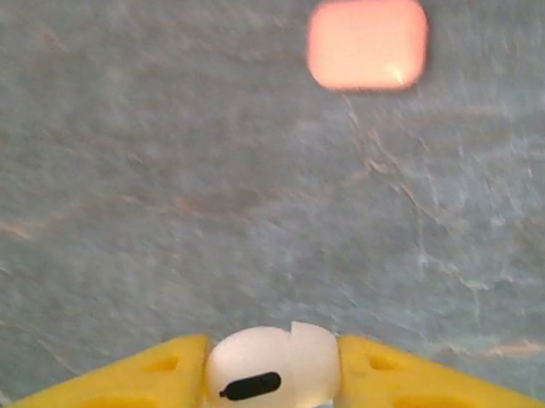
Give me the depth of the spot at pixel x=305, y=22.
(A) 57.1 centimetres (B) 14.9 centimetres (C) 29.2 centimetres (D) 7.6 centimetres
(C) 29.2 centimetres
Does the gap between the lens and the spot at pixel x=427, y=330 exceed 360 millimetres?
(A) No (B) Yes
(A) No
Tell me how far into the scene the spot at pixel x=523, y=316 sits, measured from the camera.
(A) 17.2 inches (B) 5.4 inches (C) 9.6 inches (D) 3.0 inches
(C) 9.6 inches
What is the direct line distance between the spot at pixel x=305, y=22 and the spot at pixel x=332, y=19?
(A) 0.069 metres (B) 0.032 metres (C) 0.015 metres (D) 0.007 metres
(B) 0.032 metres
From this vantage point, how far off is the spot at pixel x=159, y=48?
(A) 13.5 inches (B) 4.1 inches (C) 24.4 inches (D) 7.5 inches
(A) 13.5 inches
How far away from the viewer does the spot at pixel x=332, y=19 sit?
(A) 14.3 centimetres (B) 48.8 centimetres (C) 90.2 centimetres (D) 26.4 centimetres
(D) 26.4 centimetres
